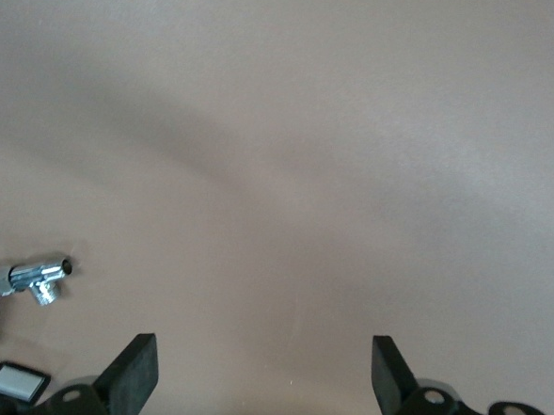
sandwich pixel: not in this picture
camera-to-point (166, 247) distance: 12.9 in
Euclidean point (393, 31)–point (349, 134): 3.2 in
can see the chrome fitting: yes
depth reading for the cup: not in this picture
